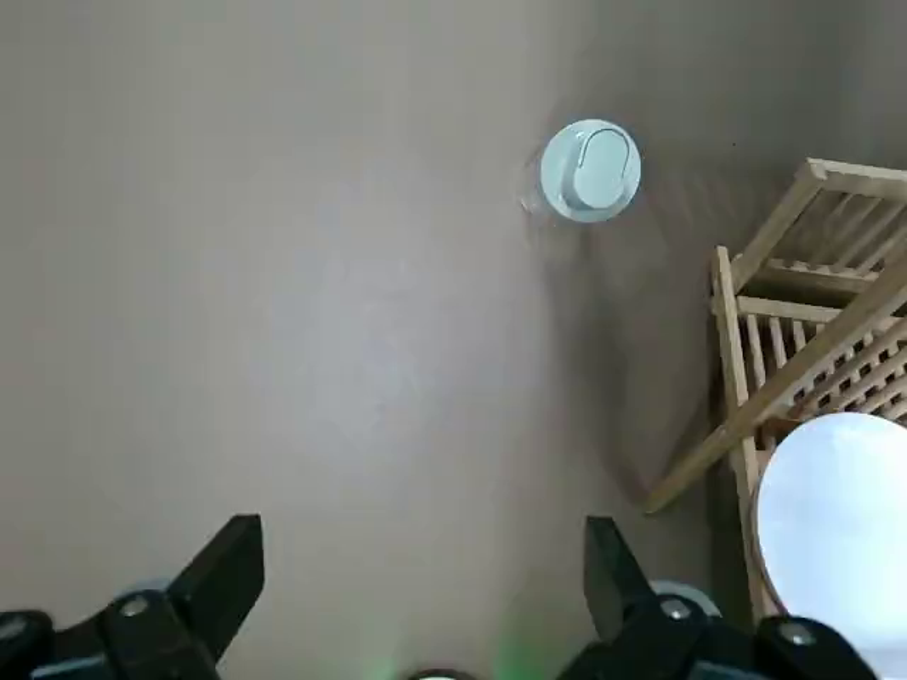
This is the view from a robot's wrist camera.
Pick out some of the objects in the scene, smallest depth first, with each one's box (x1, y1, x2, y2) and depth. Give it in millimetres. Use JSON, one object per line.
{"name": "clear bottle", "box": [519, 119, 641, 227], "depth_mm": 308}
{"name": "white plate", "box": [755, 412, 907, 670], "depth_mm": 417}
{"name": "wooden dish rack", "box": [646, 159, 907, 619], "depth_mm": 522}

